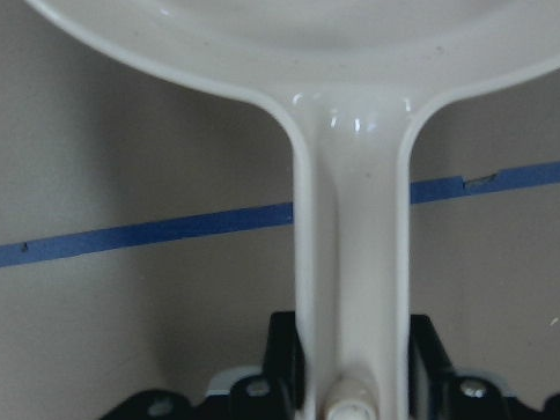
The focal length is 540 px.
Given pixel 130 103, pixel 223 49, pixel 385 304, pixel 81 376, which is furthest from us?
pixel 81 376

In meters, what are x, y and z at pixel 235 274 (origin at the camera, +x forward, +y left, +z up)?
(0.237, 0.019, -0.028)

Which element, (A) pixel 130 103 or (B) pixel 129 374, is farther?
(B) pixel 129 374

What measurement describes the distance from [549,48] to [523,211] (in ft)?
0.341

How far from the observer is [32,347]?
0.804ft

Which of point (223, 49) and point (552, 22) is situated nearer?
point (552, 22)

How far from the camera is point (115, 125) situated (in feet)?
0.716

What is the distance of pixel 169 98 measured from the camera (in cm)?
21.5

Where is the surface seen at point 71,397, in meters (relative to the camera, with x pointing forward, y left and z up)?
(0.252, 0.096, -0.086)

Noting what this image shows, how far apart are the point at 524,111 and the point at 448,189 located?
0.045 m

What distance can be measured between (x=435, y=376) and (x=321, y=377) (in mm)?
40

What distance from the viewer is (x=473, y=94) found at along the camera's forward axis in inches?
5.75

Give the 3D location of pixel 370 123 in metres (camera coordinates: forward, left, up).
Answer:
(0.149, -0.026, 0.024)

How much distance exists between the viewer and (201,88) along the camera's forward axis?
0.489 feet

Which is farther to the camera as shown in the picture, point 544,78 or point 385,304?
point 544,78

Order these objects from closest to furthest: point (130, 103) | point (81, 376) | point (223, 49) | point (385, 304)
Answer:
point (385, 304)
point (223, 49)
point (130, 103)
point (81, 376)

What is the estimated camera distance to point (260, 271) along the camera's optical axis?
0.776 ft

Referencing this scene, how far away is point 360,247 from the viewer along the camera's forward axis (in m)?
0.148

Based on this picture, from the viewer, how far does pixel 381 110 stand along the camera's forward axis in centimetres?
14.9

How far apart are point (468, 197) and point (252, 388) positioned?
156 millimetres

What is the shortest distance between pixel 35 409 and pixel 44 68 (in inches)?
6.06

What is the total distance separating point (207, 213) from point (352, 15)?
0.329ft

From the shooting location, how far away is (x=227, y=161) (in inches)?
8.79
